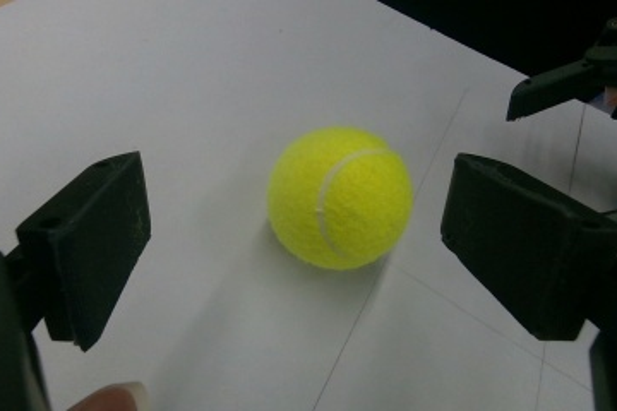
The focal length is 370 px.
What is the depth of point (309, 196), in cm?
15.0
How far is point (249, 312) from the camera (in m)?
0.17
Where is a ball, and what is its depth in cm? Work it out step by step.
Location: (340, 197)
Opposite edges: (268, 198), (412, 198)
Apparent span = 412 − 268 = 144 px
Real span ≈ 6.2 cm
Depth = focal length × real span ÷ apparent span = 370 × 6.2 ÷ 144 = 15.9 cm
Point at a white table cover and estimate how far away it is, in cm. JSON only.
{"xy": [167, 103], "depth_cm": 23.2}
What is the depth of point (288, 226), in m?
0.16
